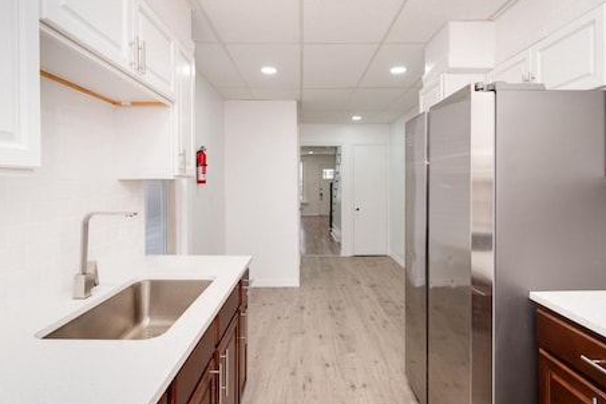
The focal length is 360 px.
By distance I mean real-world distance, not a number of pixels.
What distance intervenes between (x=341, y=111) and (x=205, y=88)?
94.2 inches

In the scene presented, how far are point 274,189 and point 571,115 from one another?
364cm

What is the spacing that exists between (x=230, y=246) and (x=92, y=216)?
3217 millimetres

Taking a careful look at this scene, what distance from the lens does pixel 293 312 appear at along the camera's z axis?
394 centimetres

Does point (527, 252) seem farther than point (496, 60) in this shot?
No

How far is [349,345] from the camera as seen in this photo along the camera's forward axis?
10.3 ft

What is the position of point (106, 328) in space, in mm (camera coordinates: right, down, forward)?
(-854, 543, 1577)

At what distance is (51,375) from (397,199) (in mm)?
5814

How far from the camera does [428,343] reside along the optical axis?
211 cm

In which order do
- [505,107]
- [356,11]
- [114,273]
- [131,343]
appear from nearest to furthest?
[131,343] → [505,107] → [114,273] → [356,11]

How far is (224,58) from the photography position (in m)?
3.11

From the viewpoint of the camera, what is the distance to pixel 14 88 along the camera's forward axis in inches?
33.1

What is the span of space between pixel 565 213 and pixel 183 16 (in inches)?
88.3

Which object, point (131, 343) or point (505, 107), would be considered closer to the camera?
point (131, 343)

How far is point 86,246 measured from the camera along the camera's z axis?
157cm

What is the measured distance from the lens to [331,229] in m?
10.2

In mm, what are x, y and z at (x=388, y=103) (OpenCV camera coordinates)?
(1191, -1384, 4907)

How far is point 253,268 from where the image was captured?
4.83 m

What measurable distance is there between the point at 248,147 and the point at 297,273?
1.82m

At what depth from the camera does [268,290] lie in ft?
15.3

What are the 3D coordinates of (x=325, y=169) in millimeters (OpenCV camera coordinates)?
(824, -1236, 13015)

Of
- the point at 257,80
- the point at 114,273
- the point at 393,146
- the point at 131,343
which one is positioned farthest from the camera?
the point at 393,146

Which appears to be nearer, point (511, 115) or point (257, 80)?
point (511, 115)
